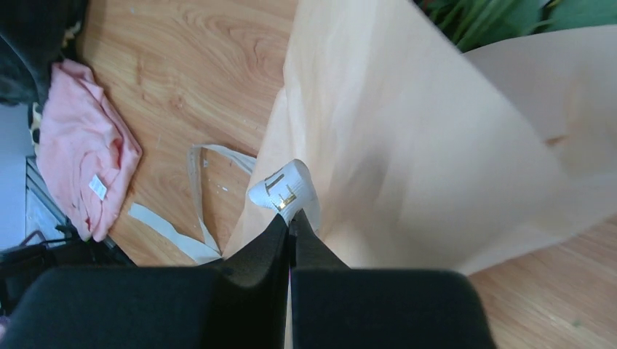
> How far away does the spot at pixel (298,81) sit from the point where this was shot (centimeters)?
Maybe 24.0 centimeters.
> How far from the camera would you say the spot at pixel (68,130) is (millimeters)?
I'd estimate 484 millimeters.
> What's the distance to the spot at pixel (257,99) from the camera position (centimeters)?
It's roughly 31.6 centimeters from the lens.
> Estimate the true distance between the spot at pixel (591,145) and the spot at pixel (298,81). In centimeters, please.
Roughly 18.2 centimeters in a straight line.
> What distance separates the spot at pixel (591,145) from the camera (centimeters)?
Maybe 16.2 centimeters.
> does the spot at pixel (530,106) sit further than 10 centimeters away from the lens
yes
